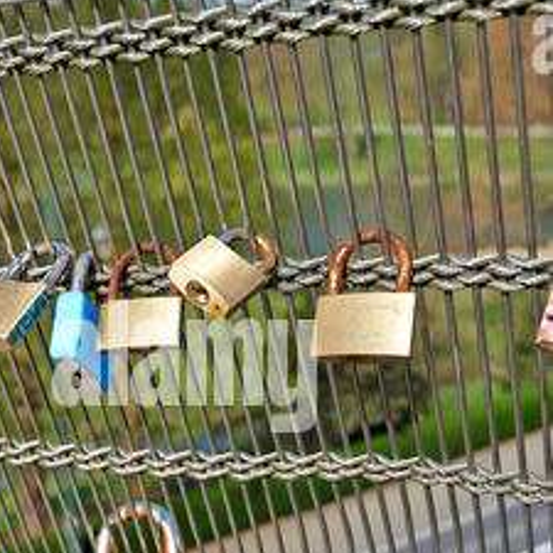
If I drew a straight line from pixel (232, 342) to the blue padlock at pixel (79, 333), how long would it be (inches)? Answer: They're about 2.8 inches apart.
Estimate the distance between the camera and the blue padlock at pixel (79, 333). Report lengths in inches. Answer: 28.7 inches.
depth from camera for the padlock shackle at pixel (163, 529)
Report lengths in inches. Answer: The camera is 32.1 inches from the padlock shackle at pixel (163, 529).
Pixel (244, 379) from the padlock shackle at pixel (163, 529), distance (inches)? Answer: Just about 3.5 inches.
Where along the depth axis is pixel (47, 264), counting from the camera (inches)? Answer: I'd say 31.1 inches.
